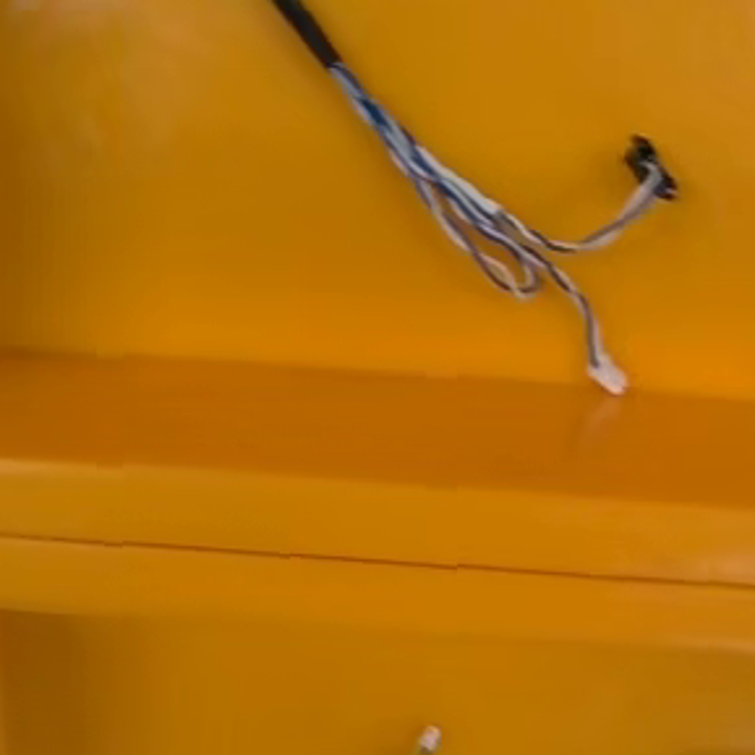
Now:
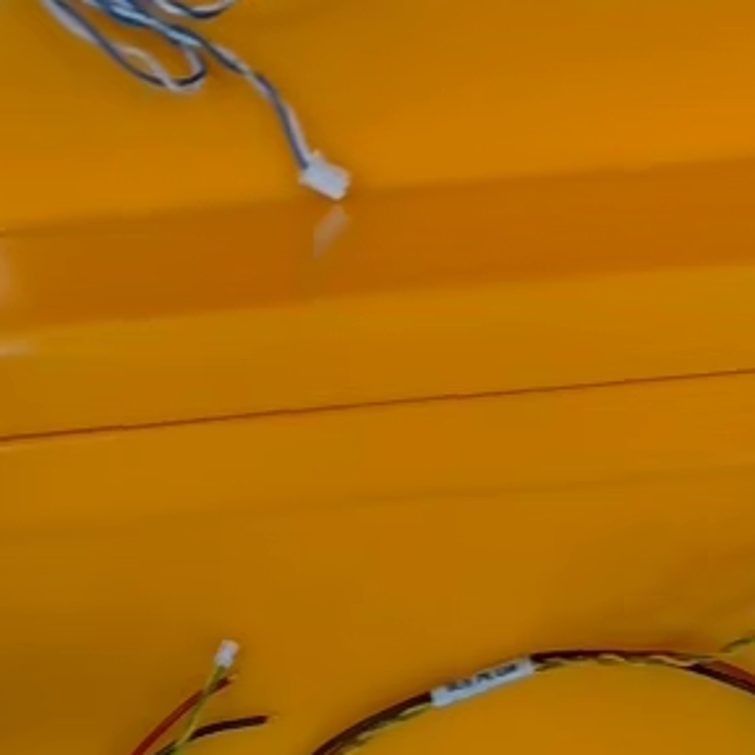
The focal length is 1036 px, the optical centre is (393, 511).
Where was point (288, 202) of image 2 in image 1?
[572, 387]
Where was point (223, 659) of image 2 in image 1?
[427, 742]
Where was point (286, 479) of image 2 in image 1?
[610, 630]
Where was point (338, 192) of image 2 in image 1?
[617, 389]
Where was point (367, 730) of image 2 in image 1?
out of view
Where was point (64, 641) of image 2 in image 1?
[292, 706]
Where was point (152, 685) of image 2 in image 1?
out of view
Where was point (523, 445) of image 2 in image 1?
out of view
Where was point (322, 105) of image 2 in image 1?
[620, 322]
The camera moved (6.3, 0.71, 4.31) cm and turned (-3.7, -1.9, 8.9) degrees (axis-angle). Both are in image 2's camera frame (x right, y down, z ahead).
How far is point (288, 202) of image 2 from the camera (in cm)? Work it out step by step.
Match in image 1: (572, 387)
Lens distortion: small
Without the rotation = (572, 387) rotated by (3.7, 1.9, -8.9) degrees = (583, 288)
Disparity in x = 583 − 288 = 295 px
Pixels from centre = 583 − 393 = 190 px
Depth = (focal length × move right − pixels from centre × move ahead) / disparity = (1036 × 6.3 − 190 × 4.31) / 295 = (6526.8 − 818.9) / 295 = 5707.9 / 295 = 19.3 cm
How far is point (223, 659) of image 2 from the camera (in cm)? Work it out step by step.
Match in image 1: (427, 742)
Lens distortion: small
Without the rotation = (427, 742) rotated by (3.7, 1.9, -8.9) degrees = (491, 663)
Disparity in x = 491 − 223 = 268 px
Pixels from centre = 491 − 393 = 98 px
Depth = (focal length × move right − pixels from centre × move ahead) / disparity = (1036 × 6.3 − 98 × 4.31) / 268 = (6526.8 − 422.38) / 268 = 6104.42 / 268 = 22.8 cm
